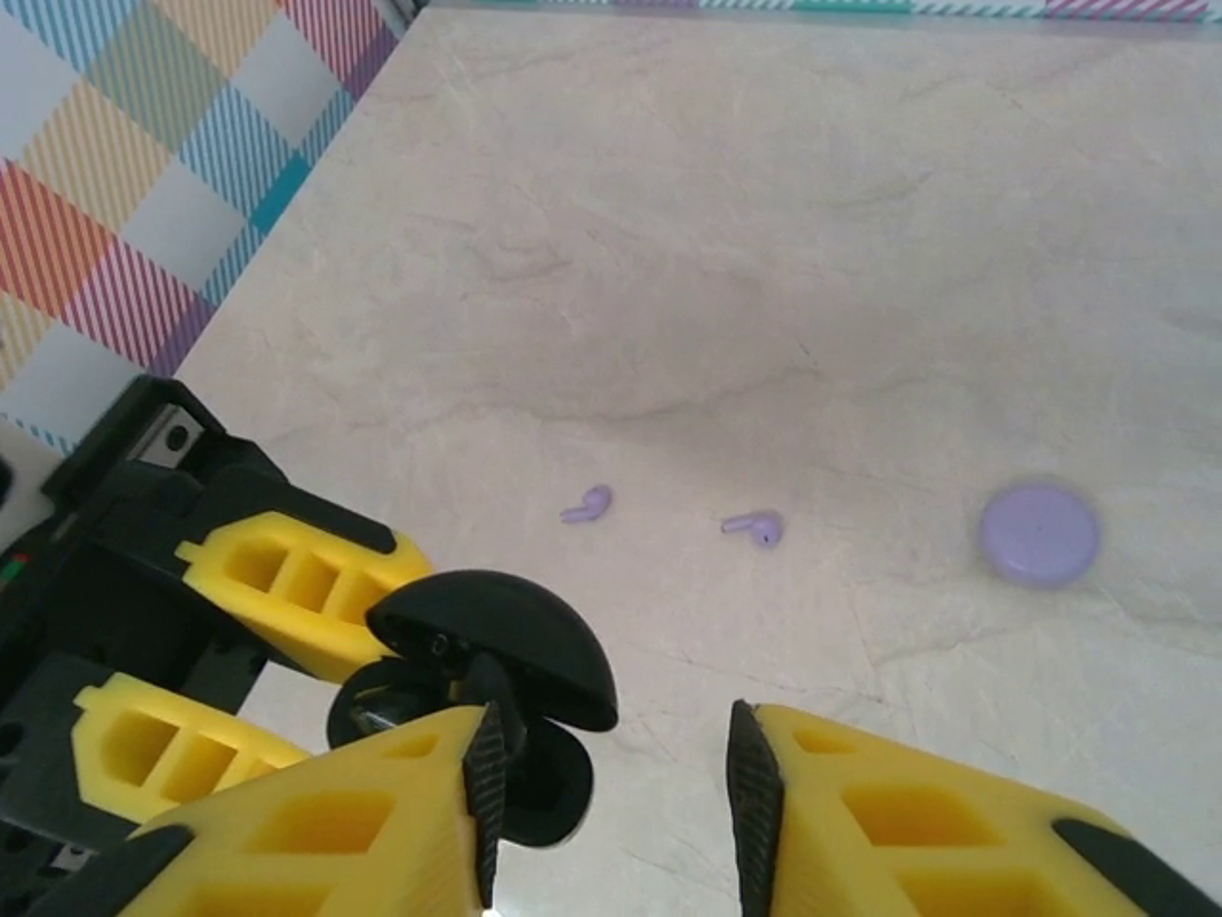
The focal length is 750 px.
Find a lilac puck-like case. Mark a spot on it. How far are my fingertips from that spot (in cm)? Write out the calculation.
Where the fingertips would meet: pixel (614, 744), depth: about 9.3 cm
Lilac puck-like case: pixel (1041, 530), depth: about 34.5 cm
Forward = object depth - fingertip depth = 34.5 - 9.3 = 25.2 cm
Right of the fingertips: about 20.2 cm
Down from the fingertips: about -0.3 cm
Distance = sqrt(forward^2 + right^2 + down^2) = sqrt(25.2^2 + 20.2^2 + (-0.3)^2) = 32.3 cm
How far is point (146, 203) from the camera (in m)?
0.652
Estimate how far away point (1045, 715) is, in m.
0.334
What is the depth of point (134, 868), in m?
0.057
